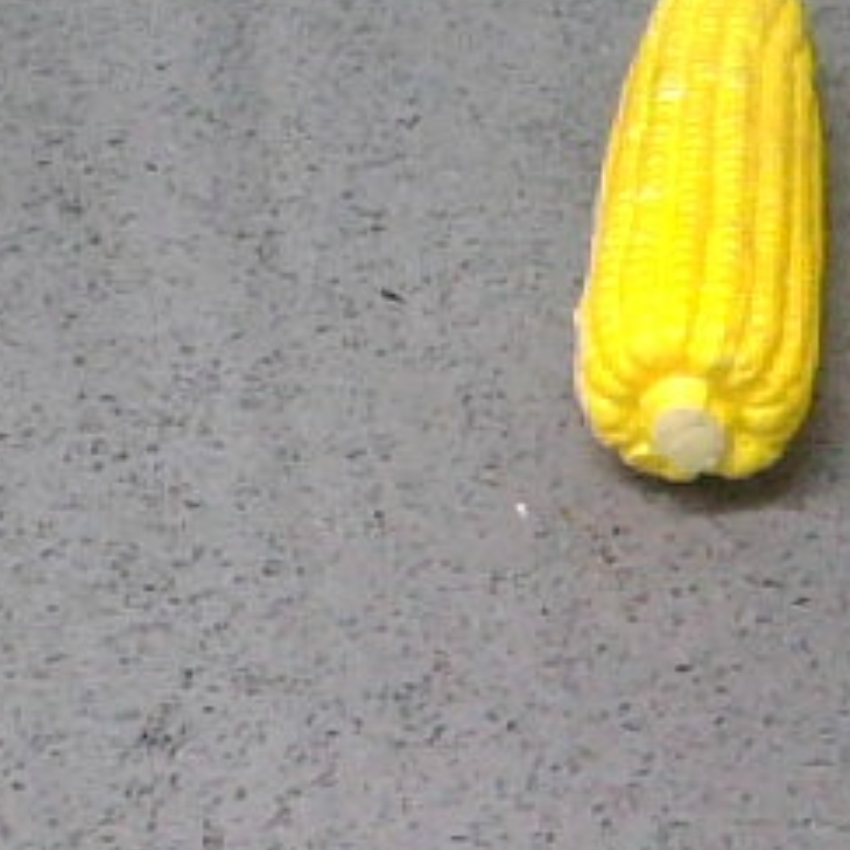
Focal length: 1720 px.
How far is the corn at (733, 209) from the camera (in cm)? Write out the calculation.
Actual size ~ 4.8 cm
Edges: (600, 200), (823, 216)
Apparent size = sqrt((823 - 600)**2 + (216 - 200)**2) = 224 px
Distance = focal length * actual size / apparent size = 1720 * 4.8 / 224 = 36.9 cm
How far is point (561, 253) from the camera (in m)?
0.419
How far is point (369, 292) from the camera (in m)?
0.411
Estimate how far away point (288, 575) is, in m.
0.357
